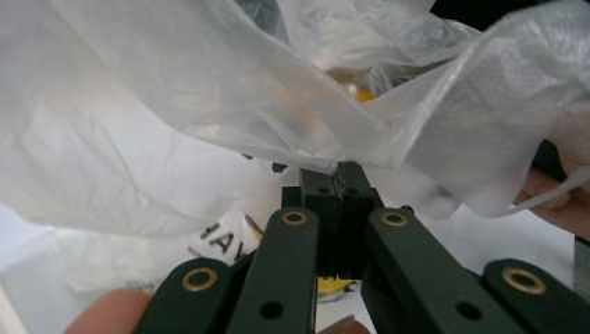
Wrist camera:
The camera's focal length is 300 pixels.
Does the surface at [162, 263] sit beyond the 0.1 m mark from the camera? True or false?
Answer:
True
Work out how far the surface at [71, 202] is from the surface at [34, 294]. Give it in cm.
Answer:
I get 7.1 cm.
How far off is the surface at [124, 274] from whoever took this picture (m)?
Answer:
I'd estimate 0.208 m.
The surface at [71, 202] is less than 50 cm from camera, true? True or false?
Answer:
True
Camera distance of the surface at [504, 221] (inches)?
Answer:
Its depth is about 11.9 in.
